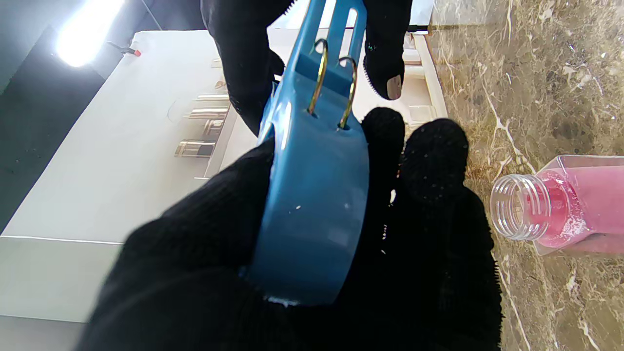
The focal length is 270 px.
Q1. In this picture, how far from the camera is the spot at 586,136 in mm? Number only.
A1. 273

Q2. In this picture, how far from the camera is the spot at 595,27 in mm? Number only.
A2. 260

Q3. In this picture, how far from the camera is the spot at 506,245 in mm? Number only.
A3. 414

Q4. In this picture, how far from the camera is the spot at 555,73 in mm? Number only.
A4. 314

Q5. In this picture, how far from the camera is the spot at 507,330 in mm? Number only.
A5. 406

